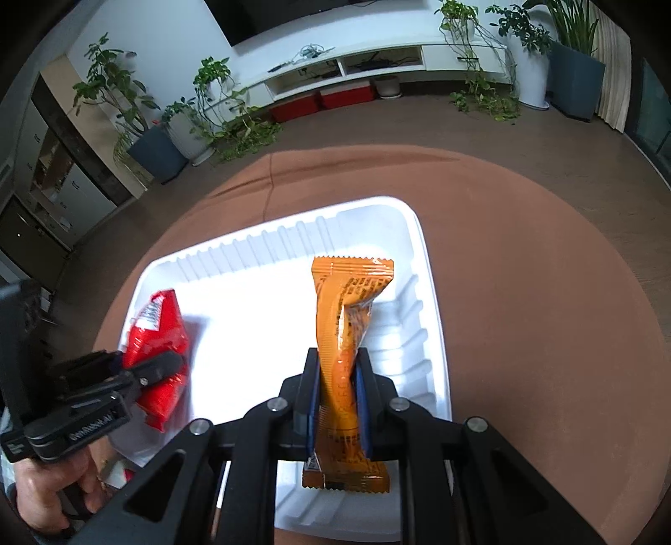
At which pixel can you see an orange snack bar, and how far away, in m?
(348, 356), 0.099 m

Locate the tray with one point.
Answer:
(428, 294)

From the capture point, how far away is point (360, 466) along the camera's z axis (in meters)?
0.08

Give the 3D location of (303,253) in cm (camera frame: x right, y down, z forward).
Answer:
(-2.3, -2.7, 18.0)

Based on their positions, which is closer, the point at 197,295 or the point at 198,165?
the point at 197,295

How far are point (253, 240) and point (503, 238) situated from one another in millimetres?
171

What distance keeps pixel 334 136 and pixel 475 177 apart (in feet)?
4.12

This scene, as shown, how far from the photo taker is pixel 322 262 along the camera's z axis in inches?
4.56

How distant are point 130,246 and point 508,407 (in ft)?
6.85

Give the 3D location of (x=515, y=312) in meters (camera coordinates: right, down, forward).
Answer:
(0.101, 0.012, 0.120)

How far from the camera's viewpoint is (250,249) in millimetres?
183

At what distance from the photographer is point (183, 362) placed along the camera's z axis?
0.16 metres

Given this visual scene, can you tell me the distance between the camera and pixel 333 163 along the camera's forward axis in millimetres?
224

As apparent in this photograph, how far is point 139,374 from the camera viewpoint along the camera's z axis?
0.13m

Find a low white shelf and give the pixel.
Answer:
(357,63)

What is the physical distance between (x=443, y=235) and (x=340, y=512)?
0.18 meters

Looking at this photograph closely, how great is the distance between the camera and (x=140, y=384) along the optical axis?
0.13 m

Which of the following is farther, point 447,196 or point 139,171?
point 139,171

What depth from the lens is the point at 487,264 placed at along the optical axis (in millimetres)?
137

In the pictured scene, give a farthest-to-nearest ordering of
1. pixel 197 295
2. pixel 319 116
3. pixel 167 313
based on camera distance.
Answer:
pixel 319 116, pixel 197 295, pixel 167 313
